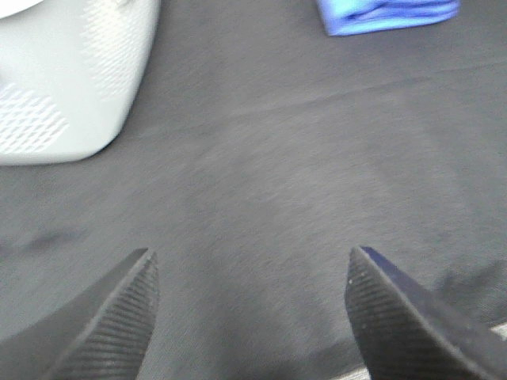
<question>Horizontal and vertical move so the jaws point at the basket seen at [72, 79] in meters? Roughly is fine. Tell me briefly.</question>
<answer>Translate 0.15 meters left and 0.03 meters up.</answer>
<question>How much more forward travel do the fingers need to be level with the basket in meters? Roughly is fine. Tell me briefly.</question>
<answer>Roughly 0.24 meters ahead of the tips.</answer>
